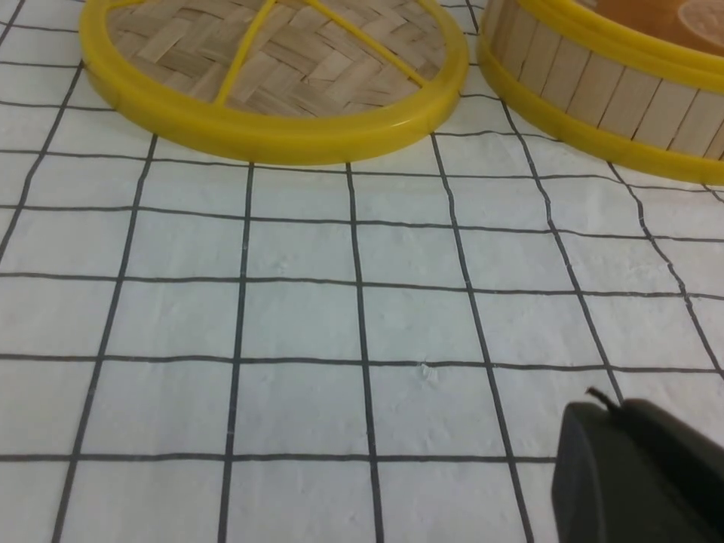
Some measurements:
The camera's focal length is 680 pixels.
> Of the spot at column 492, row 141 and the spot at column 128, row 491, which sits deeper in the scene?
spot at column 492, row 141
> As seen in the photo, which lies farther from the camera: the basket at pixel column 620, row 98 or the spot at column 370, row 522?
basket at pixel column 620, row 98
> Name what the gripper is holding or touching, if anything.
Nothing visible
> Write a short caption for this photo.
Yellow-rimmed bamboo steamer and lid on a checked cloth
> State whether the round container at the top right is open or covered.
It is open at the top.
> What's the depth of the lid at pixel column 281, row 61 in this frame (centimeters)? No need to be exact. Just the number.
36
